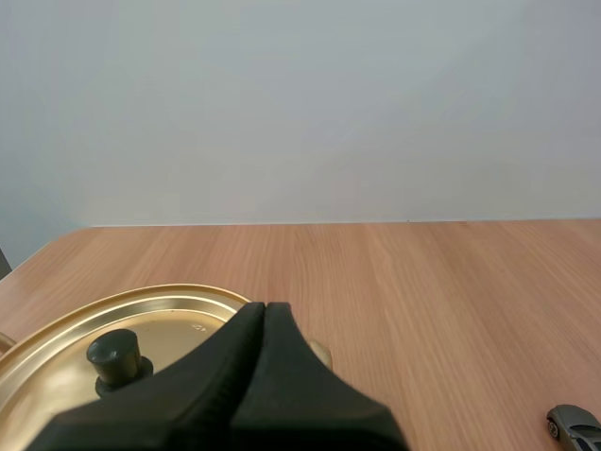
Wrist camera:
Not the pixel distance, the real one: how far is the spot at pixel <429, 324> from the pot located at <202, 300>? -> Looks like 7.8 inches.
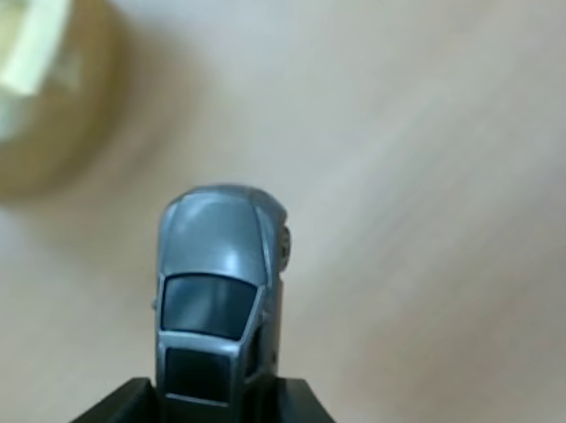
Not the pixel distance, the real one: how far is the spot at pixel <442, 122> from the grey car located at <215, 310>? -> Looks like 3.4 inches.
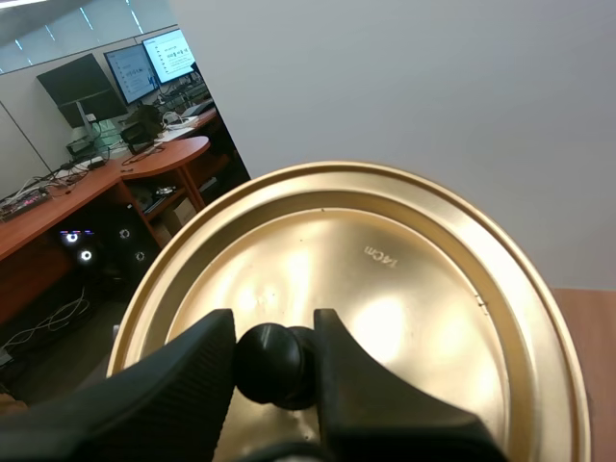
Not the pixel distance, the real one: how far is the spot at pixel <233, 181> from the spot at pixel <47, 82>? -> Looks like 63.3 inches.
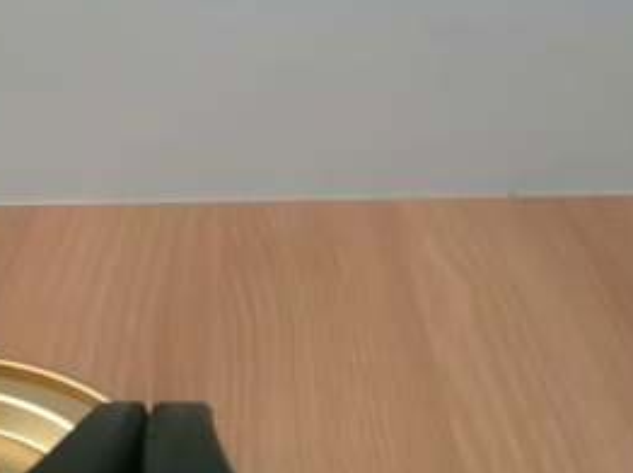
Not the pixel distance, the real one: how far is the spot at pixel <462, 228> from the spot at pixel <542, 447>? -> Looks like 6.2 inches.
